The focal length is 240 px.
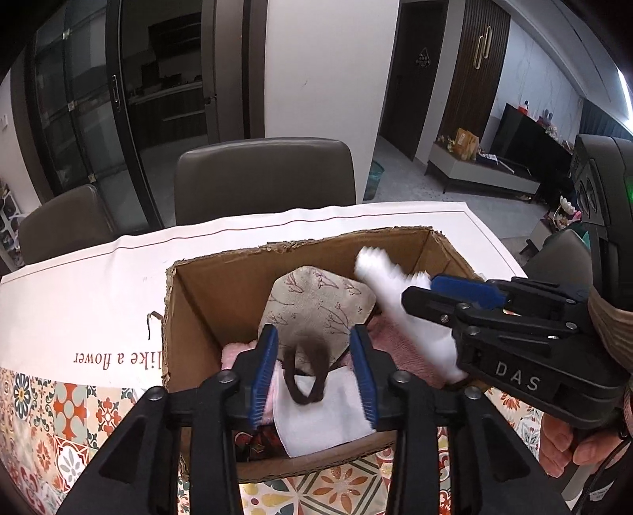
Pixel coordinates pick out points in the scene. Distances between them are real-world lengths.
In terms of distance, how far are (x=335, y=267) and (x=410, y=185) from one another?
7.220 ft

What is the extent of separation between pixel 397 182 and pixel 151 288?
218.1 centimetres

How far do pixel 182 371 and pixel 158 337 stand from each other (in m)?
0.189

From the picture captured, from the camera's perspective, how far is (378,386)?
0.078m

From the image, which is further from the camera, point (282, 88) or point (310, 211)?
point (282, 88)

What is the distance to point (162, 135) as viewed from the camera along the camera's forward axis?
2279 mm

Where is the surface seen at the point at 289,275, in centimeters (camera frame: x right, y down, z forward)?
(-1.8, 0.4, 18.1)

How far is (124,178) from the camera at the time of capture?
3.442 ft

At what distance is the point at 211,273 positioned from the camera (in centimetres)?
17.2

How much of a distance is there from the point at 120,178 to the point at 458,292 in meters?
1.637

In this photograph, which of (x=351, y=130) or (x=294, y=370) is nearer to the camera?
(x=294, y=370)

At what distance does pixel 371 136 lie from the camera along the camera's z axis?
113.9 cm

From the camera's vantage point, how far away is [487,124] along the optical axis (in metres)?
1.825

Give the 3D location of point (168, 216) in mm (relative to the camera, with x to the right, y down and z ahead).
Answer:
(-1063, -387, 1522)

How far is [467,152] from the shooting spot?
1740 millimetres

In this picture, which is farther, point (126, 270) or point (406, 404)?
point (126, 270)

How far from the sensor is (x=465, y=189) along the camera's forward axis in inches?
81.94

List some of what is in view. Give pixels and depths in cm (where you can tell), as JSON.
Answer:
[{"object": "flat white cloth", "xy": [324, 416]}, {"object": "white zigzag-edged cloth", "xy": [379, 273], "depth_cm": 17.8}, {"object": "open cardboard box", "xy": [301, 248], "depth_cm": 18.2}, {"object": "beige printed cushion", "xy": [316, 301], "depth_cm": 18.1}]
